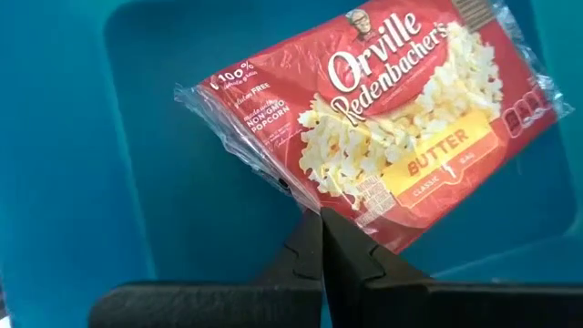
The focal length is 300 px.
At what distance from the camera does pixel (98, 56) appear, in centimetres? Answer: 12.7 centimetres
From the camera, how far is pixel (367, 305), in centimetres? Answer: 5.6 centimetres
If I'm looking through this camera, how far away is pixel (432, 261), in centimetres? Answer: 15.2 centimetres
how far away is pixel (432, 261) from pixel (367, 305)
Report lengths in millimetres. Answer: 114 millimetres
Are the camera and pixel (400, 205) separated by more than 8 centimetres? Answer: Yes
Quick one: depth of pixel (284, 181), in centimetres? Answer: 11.5 centimetres
